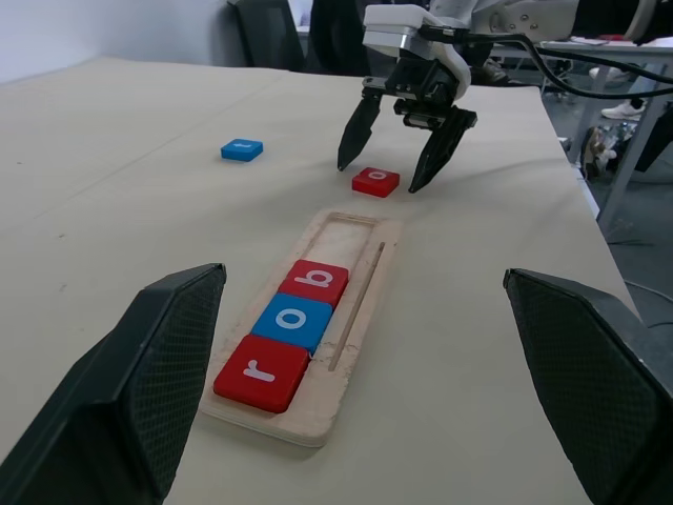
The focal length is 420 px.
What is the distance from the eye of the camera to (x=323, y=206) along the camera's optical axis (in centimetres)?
30.8

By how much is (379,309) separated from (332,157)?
20.3cm

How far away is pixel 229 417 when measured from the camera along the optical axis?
154mm

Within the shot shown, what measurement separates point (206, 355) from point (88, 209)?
26.6cm

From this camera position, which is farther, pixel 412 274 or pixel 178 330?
pixel 412 274

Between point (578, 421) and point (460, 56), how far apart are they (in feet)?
0.997

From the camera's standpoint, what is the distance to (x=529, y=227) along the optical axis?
0.943 feet

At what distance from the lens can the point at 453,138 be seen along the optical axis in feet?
1.058

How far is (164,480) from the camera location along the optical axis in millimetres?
67

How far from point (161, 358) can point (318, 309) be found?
5.12 inches

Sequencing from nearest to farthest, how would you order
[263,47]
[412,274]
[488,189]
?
[412,274]
[488,189]
[263,47]

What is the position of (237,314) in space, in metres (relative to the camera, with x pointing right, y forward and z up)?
(-0.050, 0.211, -0.030)

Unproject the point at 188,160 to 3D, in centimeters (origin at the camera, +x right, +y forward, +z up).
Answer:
(-13.6, 38.3, 8.7)

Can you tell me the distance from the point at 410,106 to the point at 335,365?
24.4 centimetres

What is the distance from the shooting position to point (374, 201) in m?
0.313

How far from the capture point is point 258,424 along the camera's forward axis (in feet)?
0.495

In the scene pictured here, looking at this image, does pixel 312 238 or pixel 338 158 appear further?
pixel 338 158

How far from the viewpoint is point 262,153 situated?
0.393 metres

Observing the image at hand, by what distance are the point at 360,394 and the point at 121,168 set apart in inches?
12.10

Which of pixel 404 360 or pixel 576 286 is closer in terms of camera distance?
pixel 576 286

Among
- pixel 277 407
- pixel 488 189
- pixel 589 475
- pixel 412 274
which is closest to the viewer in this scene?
pixel 589 475

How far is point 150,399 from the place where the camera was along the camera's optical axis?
63mm

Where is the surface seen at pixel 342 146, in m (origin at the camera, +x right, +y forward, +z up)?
(0.005, 0.360, 0.093)
